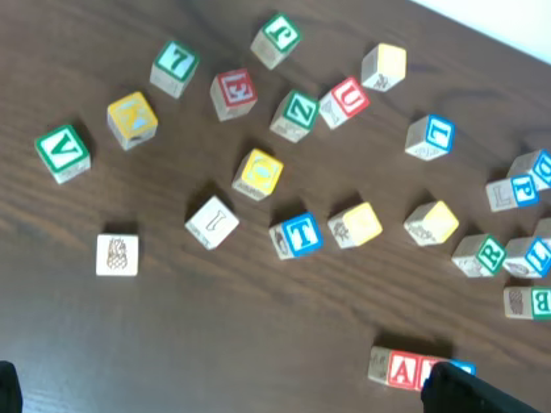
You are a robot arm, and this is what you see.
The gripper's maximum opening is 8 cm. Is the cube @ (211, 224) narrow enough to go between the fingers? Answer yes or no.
yes
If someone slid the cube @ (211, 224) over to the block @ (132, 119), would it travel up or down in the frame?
up
